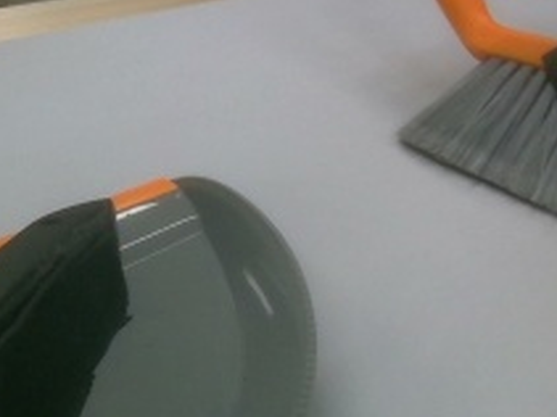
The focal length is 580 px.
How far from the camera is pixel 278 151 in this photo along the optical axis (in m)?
0.287

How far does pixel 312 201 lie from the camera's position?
0.855 ft

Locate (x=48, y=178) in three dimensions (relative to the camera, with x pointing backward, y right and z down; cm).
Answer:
(-26.1, -10.1, -1.4)

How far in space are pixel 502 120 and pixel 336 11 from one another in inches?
7.93

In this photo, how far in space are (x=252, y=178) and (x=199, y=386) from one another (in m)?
0.111

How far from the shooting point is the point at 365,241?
24.2cm

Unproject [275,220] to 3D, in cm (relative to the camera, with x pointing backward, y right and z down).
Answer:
(-24.9, -0.1, 0.5)

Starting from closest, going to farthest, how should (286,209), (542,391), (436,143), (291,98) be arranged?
(542,391) < (286,209) < (436,143) < (291,98)

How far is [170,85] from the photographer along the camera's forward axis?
1.079ft

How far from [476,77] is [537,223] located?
8.3 cm

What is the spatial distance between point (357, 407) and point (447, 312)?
0.055 m

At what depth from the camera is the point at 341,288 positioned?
22.1 cm

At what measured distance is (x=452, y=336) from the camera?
8.13 inches

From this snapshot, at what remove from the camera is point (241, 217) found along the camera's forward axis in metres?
0.222

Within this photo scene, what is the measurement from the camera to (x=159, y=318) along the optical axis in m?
0.205

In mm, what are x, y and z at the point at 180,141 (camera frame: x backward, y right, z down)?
(-289, -48, -34)

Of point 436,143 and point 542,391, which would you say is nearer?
point 542,391

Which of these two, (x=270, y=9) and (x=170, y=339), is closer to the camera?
(x=170, y=339)

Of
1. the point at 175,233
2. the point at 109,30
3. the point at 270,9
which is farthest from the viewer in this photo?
the point at 270,9

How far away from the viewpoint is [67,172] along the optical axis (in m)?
0.265

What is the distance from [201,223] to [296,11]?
0.248m

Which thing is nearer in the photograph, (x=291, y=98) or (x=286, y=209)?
(x=286, y=209)

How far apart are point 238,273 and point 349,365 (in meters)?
0.054
